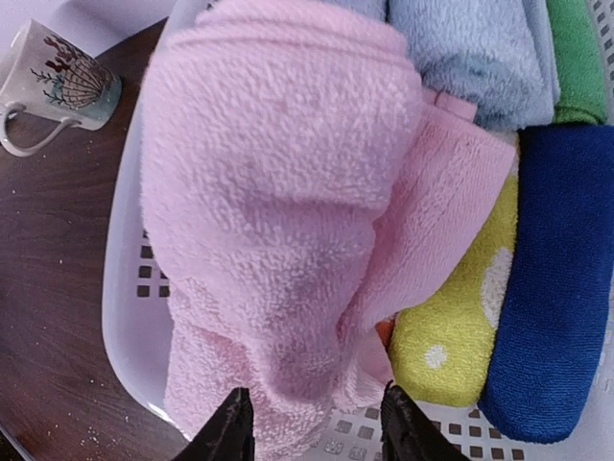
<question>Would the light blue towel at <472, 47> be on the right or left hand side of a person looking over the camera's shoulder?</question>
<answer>right</answer>
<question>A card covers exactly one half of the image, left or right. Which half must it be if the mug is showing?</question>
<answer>right</answer>
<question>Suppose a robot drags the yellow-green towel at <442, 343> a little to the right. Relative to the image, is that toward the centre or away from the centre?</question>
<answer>away from the centre</answer>
